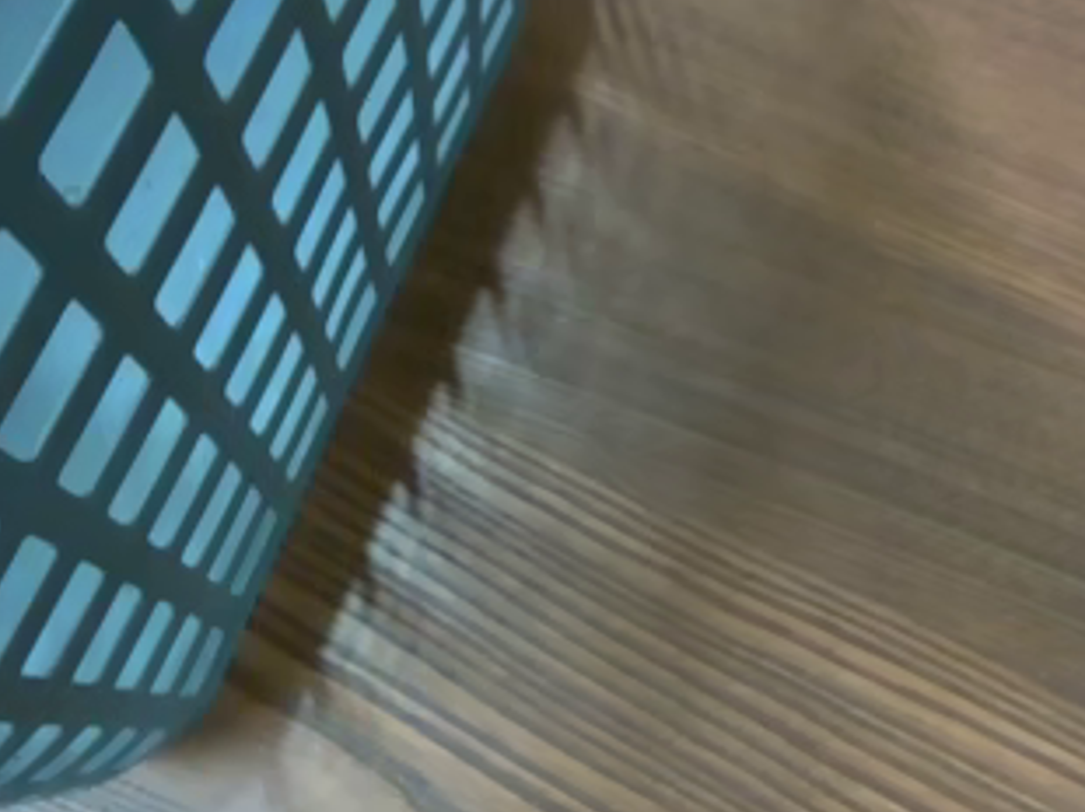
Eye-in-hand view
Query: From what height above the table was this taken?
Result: 36.2 centimetres
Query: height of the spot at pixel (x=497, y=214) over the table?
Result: 0.0 centimetres
